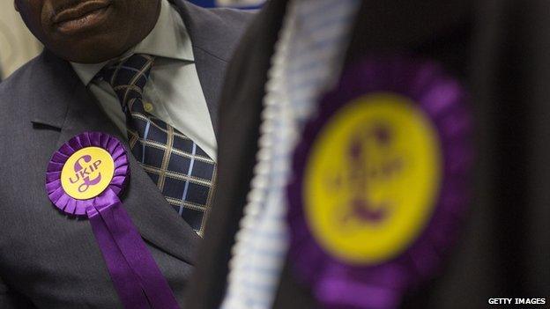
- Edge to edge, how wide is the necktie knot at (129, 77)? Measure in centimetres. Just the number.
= 3.9
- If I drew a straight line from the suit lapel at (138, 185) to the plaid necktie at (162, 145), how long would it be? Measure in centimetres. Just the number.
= 4.5
